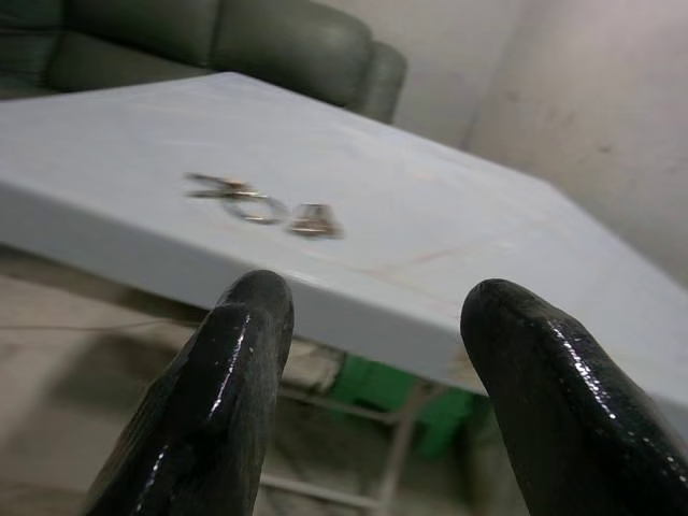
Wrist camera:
Q: Tell me the distance from the camera to the surface at 256,476. (in centimeters) Number only.
A: 7.3
Q: What's the distance to the keys near 257,201 from the camera position (centimeters)? Number only.
A: 33.1
Q: Tell me which of the surface at 316,499 and the surface at 519,468 sits nearer to the lens.
A: surface at 519,468
